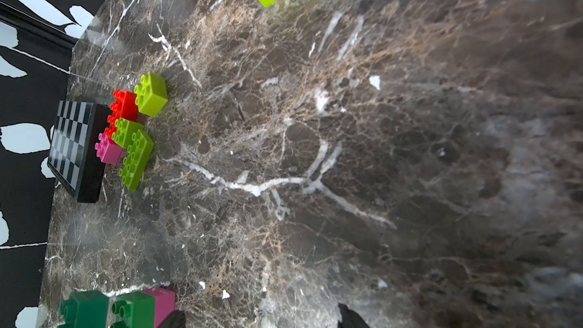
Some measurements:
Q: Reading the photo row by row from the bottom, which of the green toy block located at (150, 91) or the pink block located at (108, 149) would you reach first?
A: the pink block
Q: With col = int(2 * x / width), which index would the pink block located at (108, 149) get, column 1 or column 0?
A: column 0
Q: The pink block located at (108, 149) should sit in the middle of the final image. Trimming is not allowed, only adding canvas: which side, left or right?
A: left
